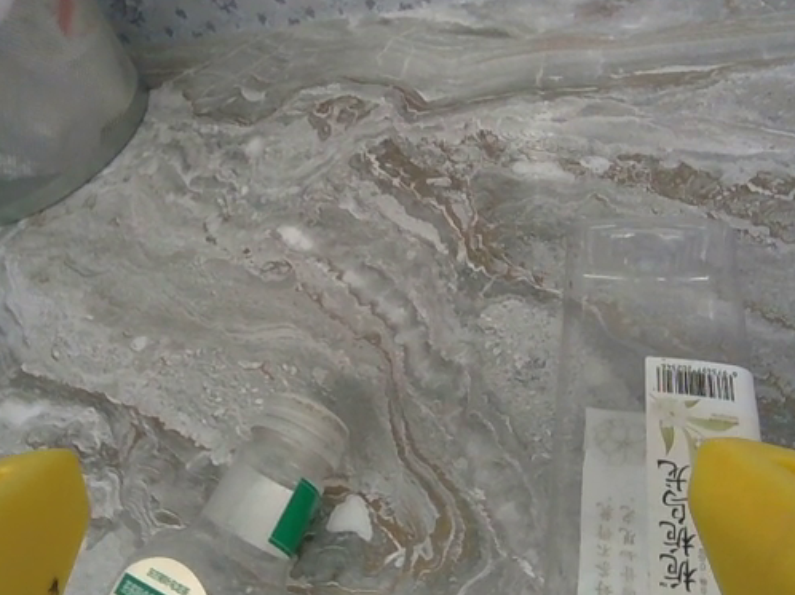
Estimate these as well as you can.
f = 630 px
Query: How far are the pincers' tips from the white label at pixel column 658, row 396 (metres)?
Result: Approximately 0.158 metres
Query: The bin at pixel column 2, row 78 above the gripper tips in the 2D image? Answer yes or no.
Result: Yes
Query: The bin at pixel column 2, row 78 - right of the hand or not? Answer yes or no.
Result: No
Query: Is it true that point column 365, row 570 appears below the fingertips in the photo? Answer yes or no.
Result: Yes
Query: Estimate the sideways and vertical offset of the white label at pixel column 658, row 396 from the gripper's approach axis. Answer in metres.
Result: Right by 0.097 metres and down by 0.071 metres
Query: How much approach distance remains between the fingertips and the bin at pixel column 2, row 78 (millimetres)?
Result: Approximately 357 millimetres
